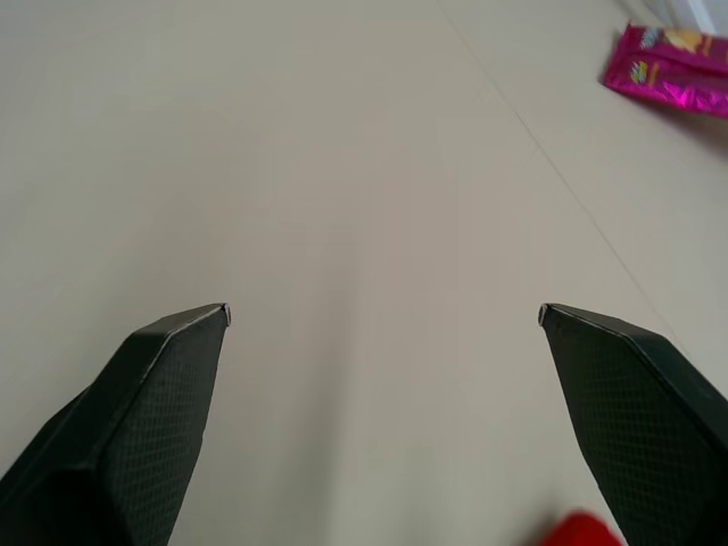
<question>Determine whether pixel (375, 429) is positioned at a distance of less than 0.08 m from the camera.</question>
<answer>No</answer>
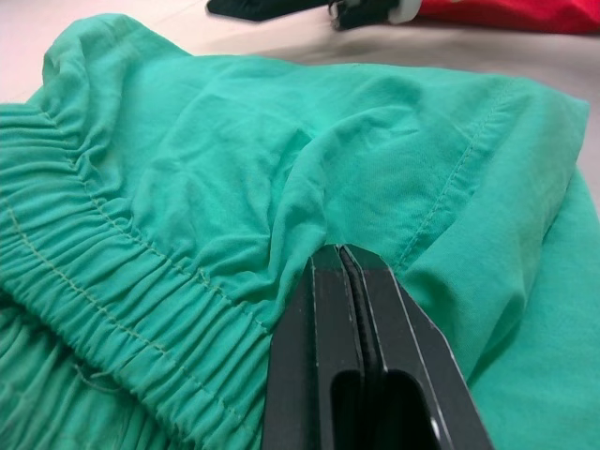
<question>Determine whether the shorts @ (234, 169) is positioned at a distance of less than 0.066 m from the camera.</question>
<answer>No</answer>
